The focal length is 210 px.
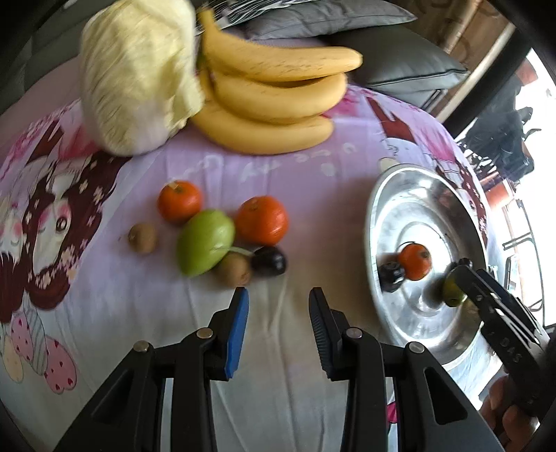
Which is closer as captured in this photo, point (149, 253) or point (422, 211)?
point (149, 253)

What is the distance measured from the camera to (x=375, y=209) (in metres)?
0.172

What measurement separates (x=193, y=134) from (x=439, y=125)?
0.537 m

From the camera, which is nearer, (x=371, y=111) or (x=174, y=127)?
(x=174, y=127)

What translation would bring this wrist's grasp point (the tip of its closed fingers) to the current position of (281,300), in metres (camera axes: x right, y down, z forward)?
(0.004, 0.014, 0.033)

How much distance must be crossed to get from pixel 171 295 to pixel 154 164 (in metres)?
0.131

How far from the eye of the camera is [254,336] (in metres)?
0.150

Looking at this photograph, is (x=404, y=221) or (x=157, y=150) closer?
(x=157, y=150)

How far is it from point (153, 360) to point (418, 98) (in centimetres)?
64.6

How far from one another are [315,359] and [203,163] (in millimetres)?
203

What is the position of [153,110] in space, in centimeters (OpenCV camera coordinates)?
(-9.9, -10.4, 12.7)

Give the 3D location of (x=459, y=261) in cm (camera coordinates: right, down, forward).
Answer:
(24.8, 3.0, 21.0)

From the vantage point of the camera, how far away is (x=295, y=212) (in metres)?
0.192

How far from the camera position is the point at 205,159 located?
0.629ft

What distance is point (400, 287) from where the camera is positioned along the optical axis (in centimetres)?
18.8

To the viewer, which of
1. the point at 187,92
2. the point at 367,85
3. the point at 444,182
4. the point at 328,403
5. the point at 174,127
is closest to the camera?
the point at 187,92

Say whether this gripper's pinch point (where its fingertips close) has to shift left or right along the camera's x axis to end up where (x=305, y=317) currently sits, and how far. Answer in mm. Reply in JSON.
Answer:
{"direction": "right", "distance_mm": 23}

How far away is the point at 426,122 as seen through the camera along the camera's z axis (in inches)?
12.90

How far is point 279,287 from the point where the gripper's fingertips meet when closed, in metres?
0.037

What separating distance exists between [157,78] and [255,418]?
26.8 centimetres

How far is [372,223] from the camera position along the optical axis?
0.166 meters

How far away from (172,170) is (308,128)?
14.9 centimetres

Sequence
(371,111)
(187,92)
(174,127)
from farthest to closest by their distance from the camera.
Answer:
(371,111)
(174,127)
(187,92)

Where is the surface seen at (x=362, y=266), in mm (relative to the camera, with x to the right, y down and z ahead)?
(79, 25, 186)

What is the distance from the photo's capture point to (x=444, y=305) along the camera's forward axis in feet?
0.629

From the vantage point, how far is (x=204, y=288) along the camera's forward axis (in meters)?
0.156

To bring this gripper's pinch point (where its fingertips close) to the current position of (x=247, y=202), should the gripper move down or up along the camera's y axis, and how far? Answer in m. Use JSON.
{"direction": "up", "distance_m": 0.064}
